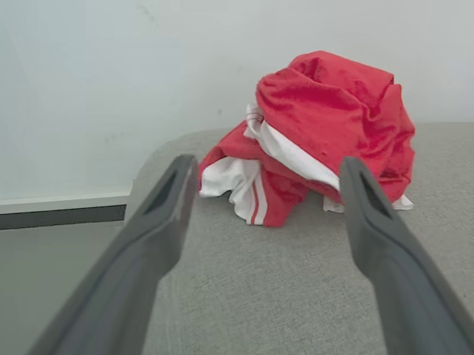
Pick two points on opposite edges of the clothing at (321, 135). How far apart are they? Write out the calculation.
Actual size ≈ 17.8 cm
Edges: (210, 150), (412, 124)
Size in pixels = √((412 − 210)² + (150 − 124)²) = 204 px
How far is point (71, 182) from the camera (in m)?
0.70
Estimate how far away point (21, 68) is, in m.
0.57
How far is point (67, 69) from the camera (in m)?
0.60
